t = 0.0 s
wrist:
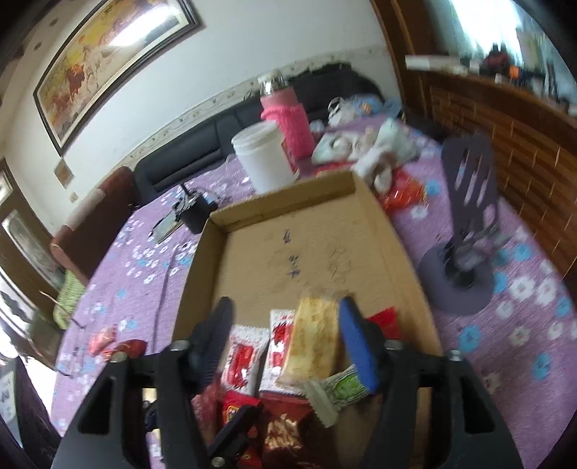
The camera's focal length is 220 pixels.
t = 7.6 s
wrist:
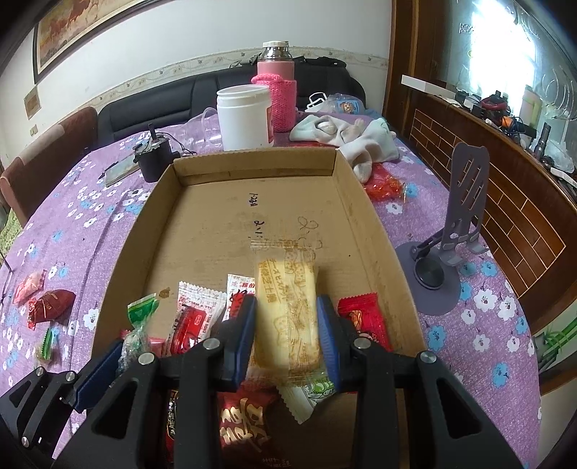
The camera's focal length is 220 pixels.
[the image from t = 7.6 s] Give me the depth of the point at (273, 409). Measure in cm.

11.0

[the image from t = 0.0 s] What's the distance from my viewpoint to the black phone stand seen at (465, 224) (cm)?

11.3

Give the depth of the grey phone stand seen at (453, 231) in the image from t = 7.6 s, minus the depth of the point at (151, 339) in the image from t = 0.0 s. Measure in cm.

-10.8

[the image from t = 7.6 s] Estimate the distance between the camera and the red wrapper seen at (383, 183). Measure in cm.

24.1

